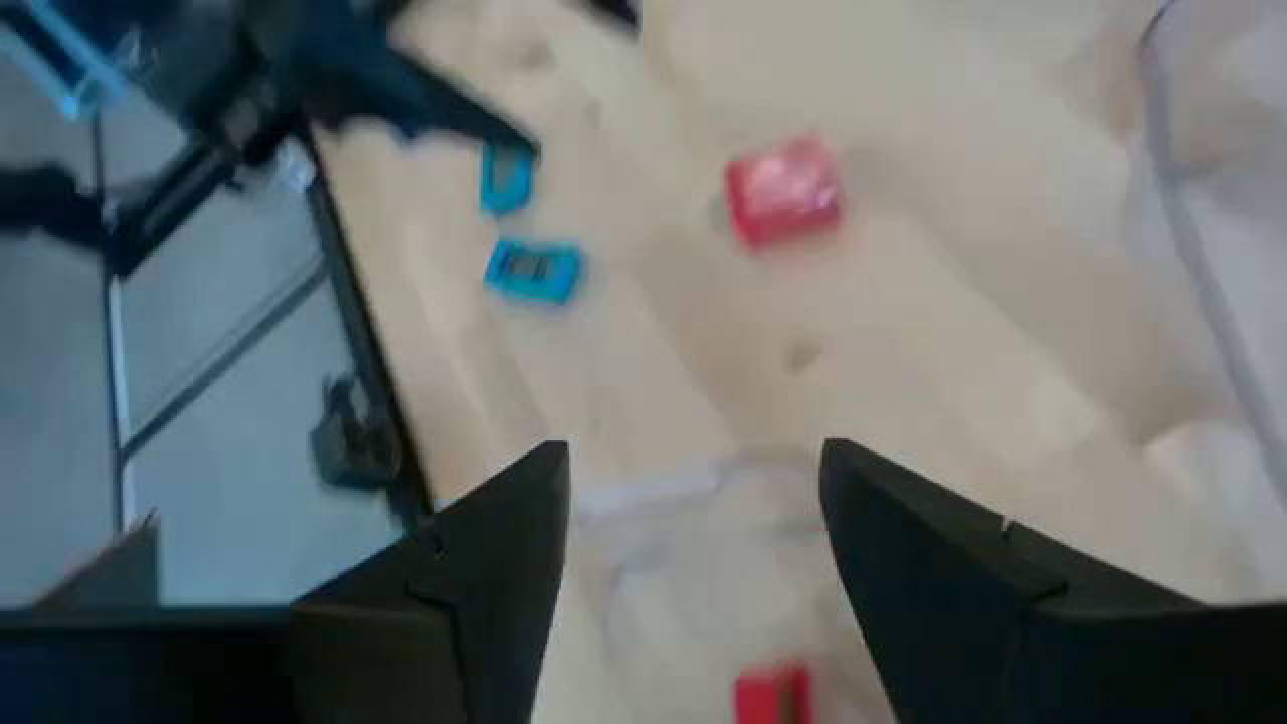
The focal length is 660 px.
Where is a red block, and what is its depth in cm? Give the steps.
Pixel: (785, 184)
Edge pixels: (730, 208), (834, 177)
Size in pixels = √((834 - 730)² + (208 - 177)²) = 109 px
Real size ≈ 5.7 cm
Depth = focal length · real size / size in pixels = 660 · 5.7 / 109 = 34.5 cm
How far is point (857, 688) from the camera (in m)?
0.287
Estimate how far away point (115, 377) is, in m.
2.190
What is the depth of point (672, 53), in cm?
45.4
